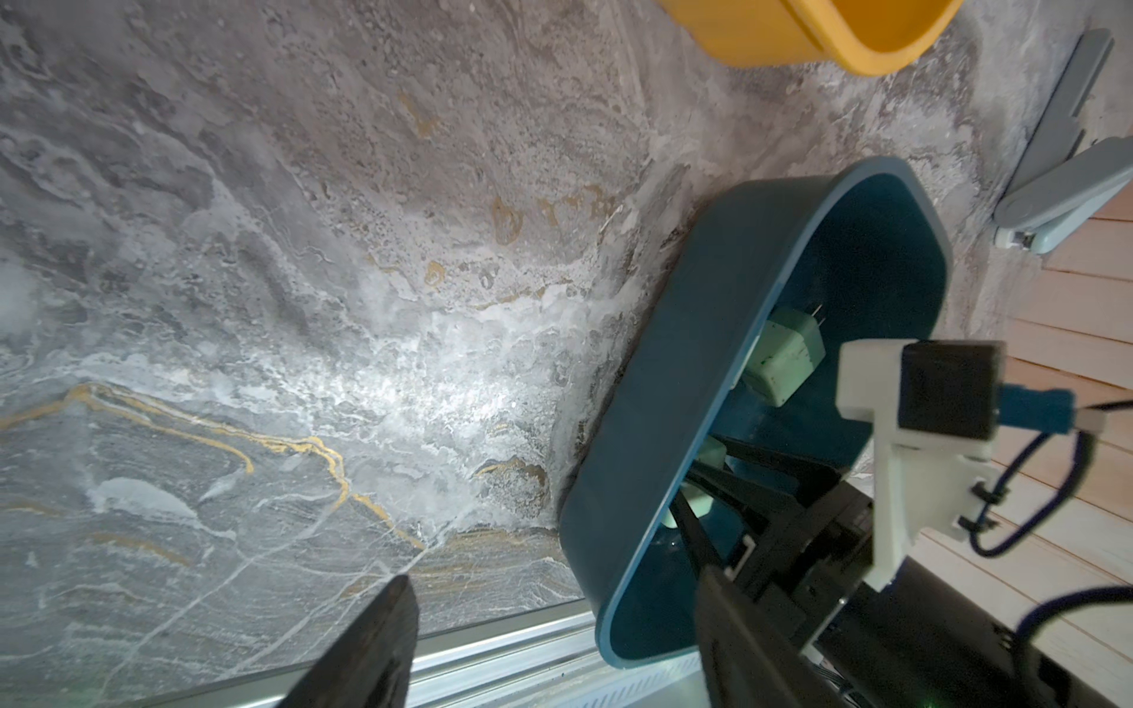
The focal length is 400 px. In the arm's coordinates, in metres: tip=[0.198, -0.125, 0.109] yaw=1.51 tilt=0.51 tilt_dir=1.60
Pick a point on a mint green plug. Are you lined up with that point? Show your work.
Mint green plug: at (788, 352)
Where the gripper would land: (450, 400)
Offset right in the picture ≈ 0.187 m
Offset up in the picture ≈ -0.007 m, after correcting for the viewing angle (in raw pixels, the point is above the landing spot)
Picture right, in the arm's axes = (cos(yaw), sin(yaw)) = (cos(1.51), sin(1.51)) = (0.061, 0.998)
Picture up, in the arm's axes = (-sin(yaw), cos(yaw)) = (-0.998, 0.061)
Move = offset right · picture right + offset up · picture up = 0.187 · (0.061, 0.998) + (-0.007) · (-0.998, 0.061) = (0.018, 0.186) m
Target = tip + move = (0.198, -0.125) + (0.018, 0.186) = (0.216, 0.061) m
Length of the move = √(0.018² + 0.186²) = 0.187 m
Lined up (within 0.02 m)? 0.187 ≥ 0.02, so no
